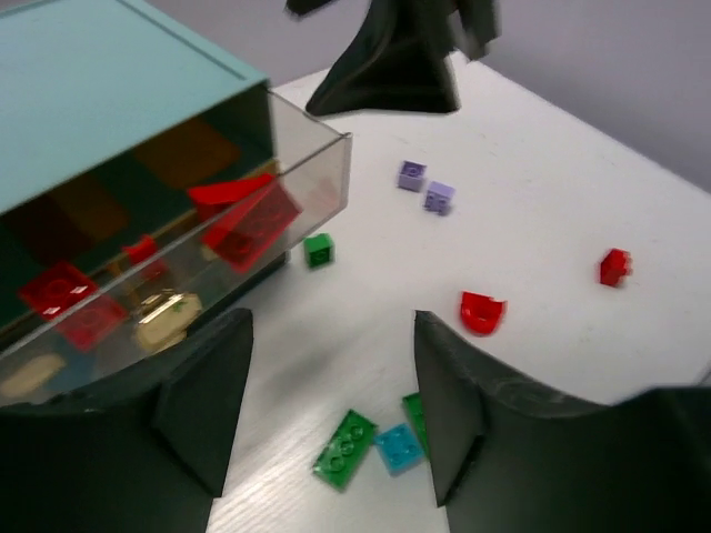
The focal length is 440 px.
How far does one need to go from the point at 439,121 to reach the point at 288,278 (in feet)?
1.23

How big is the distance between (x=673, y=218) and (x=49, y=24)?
73.5cm

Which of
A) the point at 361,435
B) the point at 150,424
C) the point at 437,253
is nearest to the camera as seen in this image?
the point at 150,424

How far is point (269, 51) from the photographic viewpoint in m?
0.67

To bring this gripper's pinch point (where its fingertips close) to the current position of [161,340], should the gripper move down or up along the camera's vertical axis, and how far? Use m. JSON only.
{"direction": "down", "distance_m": 0.023}

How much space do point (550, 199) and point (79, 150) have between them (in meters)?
0.55

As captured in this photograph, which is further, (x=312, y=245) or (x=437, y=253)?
(x=437, y=253)

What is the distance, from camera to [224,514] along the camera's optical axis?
0.36m

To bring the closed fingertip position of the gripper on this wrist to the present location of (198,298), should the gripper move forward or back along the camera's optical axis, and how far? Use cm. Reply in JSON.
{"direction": "forward", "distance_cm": 12.7}

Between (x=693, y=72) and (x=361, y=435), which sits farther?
(x=693, y=72)

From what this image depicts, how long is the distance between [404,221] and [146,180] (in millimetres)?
315

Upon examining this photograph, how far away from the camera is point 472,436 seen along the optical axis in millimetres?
76

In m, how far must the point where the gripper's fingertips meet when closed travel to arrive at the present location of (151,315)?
0.14

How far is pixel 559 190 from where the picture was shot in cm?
60.6

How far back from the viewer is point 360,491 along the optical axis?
37.4 centimetres

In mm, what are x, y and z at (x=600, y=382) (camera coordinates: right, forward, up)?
(259, 442, -114)

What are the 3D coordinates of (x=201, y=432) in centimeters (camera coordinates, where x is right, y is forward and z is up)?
(-3.3, 9.8, -3.7)

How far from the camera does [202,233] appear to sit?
24.6 cm

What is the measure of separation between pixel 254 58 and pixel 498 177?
1.337ft

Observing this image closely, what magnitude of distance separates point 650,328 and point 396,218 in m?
0.32

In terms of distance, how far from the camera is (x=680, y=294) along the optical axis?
0.51 meters

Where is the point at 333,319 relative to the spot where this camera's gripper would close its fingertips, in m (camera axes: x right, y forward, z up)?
(-0.009, 0.324, -0.036)

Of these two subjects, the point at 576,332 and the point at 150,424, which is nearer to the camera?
the point at 150,424

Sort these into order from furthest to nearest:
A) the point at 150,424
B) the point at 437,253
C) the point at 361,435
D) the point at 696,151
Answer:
the point at 696,151
the point at 437,253
the point at 361,435
the point at 150,424

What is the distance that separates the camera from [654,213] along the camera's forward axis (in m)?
0.59

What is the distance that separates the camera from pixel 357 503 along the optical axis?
0.37m

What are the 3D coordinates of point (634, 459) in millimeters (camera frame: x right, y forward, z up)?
(26, 38, -17)
